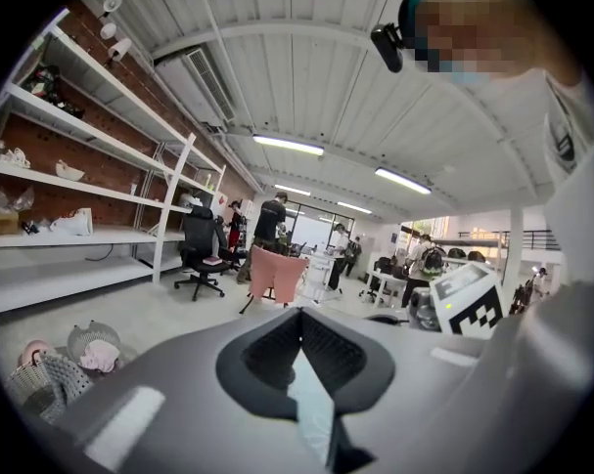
depth of the point at (262, 284) - 1.51 m.
sensor-to-point at (192, 164) distance - 2.20 m.
the point at (372, 109) to the point at (262, 284) straight line - 2.50 m.
